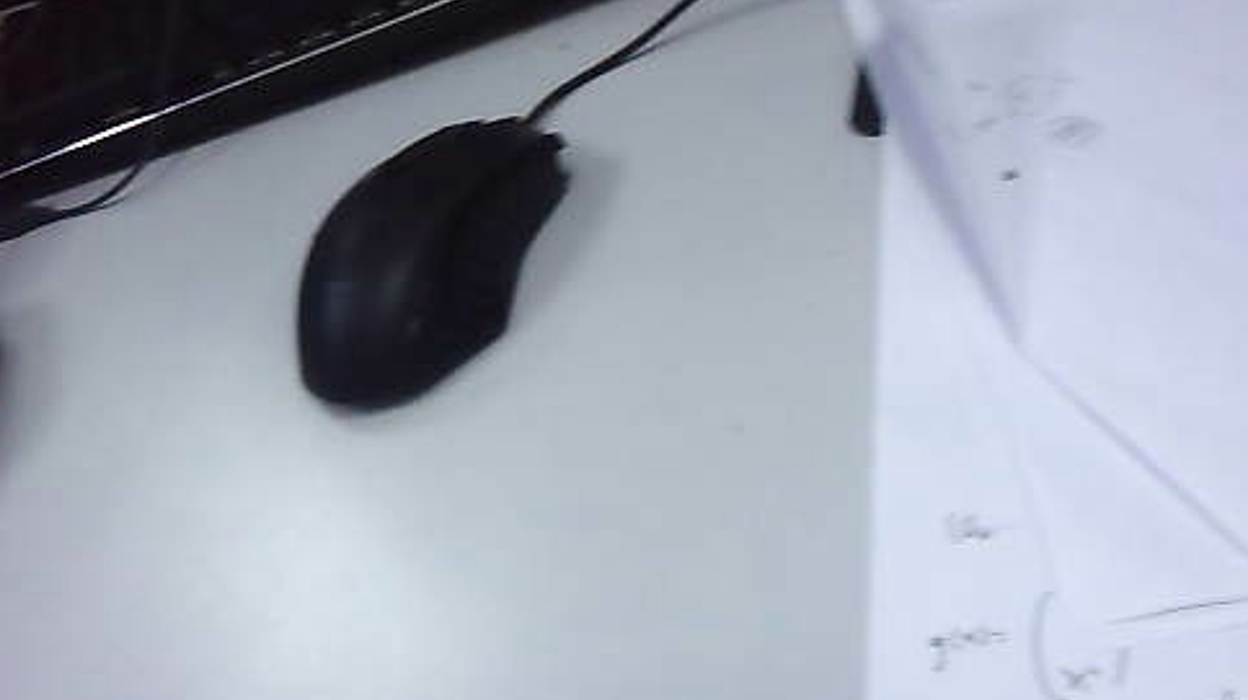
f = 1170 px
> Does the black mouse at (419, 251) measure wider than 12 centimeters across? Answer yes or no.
No.
